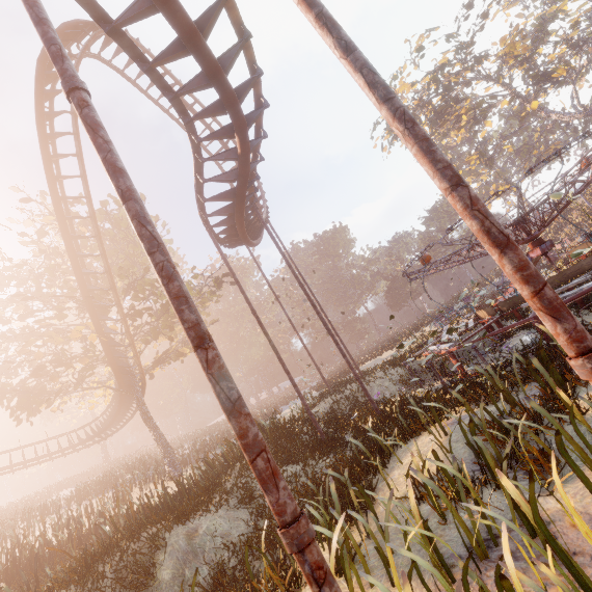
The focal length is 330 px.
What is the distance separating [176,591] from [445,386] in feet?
28.5

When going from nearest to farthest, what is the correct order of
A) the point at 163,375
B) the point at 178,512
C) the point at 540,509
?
1. the point at 540,509
2. the point at 178,512
3. the point at 163,375

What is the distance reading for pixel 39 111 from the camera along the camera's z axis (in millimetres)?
14422

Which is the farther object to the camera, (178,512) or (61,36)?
(61,36)

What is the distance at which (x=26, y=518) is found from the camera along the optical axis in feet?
75.4

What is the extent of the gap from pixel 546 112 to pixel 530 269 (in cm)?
4712

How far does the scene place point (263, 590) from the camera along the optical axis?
4.50m

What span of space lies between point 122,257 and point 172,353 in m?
8.39

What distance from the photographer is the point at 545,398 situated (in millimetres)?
5600

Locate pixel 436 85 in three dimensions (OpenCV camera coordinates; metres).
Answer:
(15.53, -23.23, 35.93)

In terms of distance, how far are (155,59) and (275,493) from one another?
7666mm

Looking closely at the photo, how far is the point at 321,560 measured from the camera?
2067 millimetres

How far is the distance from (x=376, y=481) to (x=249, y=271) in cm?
7247

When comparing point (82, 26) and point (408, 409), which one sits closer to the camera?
point (408, 409)

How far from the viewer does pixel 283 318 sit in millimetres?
78810

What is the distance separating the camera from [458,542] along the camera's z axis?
388 centimetres

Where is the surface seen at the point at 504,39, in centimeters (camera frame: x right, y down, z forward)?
(2115, -2603, 3285)

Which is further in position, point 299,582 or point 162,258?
point 299,582

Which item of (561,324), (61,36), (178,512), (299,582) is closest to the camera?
(561,324)

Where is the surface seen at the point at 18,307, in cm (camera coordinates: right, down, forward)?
(-1451, 60, 1772)

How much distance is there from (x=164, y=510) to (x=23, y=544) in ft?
27.7

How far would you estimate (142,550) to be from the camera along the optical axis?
804 cm

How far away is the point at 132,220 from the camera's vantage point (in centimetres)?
264
